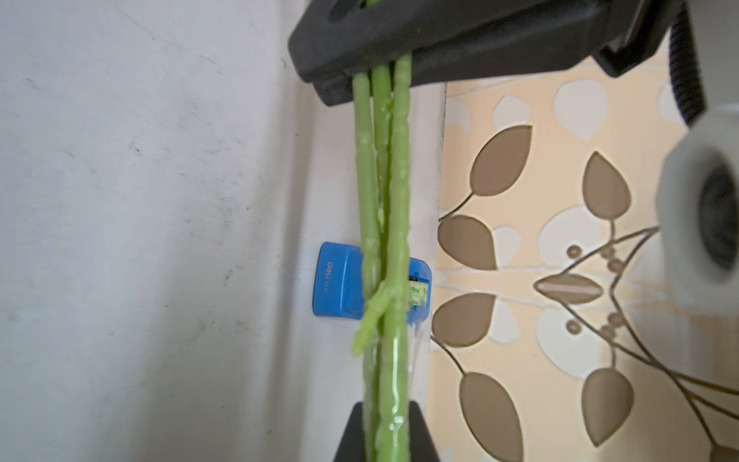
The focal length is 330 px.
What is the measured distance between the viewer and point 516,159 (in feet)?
1.528

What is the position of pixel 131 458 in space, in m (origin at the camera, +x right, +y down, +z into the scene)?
(-0.102, 0.091, 0.144)

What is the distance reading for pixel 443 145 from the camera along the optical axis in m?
0.523

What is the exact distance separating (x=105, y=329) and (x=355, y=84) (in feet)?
0.434

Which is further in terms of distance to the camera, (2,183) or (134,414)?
(134,414)

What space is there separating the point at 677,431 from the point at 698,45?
17.53 inches

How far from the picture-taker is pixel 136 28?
14.3 cm

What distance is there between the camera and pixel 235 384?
0.188m

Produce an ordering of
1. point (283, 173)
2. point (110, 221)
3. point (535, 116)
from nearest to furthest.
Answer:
point (110, 221), point (283, 173), point (535, 116)

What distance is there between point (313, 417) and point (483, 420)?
0.288 metres

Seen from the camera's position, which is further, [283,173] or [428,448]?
[283,173]

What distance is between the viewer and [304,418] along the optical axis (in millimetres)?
237

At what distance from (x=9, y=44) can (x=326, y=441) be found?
0.271m

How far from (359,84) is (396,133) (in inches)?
0.82

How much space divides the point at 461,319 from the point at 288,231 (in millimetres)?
328

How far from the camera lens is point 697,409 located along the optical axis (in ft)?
1.089

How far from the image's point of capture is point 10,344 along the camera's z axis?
0.113 m

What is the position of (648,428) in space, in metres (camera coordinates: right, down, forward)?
(0.311, 0.205, 0.349)

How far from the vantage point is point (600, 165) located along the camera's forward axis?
1.359 ft

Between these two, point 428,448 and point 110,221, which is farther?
point 110,221

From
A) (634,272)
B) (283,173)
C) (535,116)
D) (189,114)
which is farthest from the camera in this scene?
(535,116)

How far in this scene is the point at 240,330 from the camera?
0.190m

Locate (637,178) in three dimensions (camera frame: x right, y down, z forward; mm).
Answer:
(333, -61, 393)
